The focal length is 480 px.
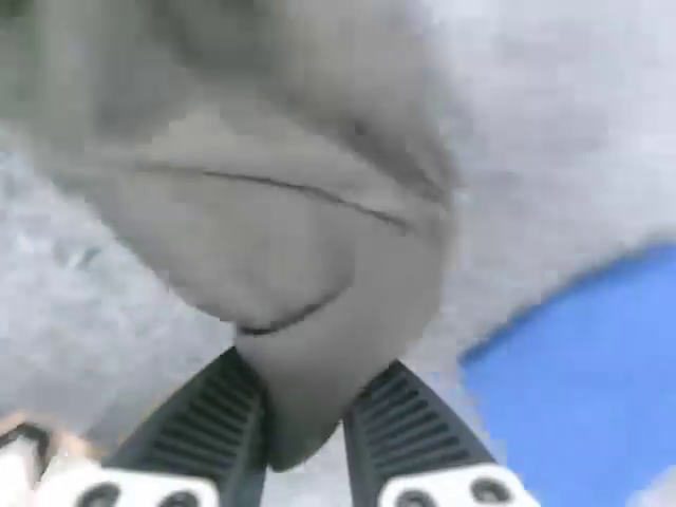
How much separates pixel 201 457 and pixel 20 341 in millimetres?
220

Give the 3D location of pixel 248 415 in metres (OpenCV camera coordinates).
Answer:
(-0.017, 0.033, 0.097)

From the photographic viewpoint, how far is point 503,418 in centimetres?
30.6

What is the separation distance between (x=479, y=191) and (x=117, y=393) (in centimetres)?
23.8

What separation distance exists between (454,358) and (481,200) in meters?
0.102

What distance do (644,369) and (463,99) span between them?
203 millimetres

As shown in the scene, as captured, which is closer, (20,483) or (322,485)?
(20,483)

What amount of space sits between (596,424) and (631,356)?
0.160 ft

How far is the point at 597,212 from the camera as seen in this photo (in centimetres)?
30.7

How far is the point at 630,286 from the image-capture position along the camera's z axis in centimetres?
29.8

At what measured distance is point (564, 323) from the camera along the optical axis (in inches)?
11.96

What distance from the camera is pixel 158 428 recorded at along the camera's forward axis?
3.43 inches

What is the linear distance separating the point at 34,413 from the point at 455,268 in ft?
0.828

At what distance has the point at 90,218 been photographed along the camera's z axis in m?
0.247

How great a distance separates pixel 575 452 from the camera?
312mm

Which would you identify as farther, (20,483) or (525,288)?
(525,288)

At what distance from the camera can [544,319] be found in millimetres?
306

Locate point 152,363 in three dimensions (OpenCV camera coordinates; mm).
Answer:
(-101, 64, 269)

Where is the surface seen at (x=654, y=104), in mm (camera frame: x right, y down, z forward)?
(199, -90, 297)

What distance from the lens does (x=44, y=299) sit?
25.1 cm
